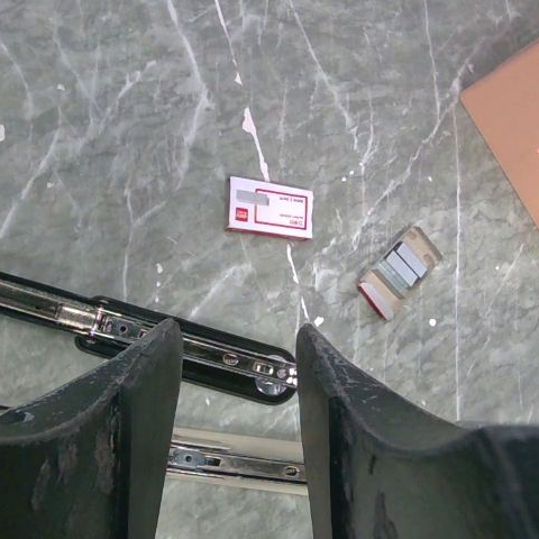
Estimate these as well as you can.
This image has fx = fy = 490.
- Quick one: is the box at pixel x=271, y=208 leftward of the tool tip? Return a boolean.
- False
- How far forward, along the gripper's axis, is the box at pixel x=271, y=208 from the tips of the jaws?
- About 19 centimetres.
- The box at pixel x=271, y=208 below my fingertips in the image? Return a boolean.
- False.
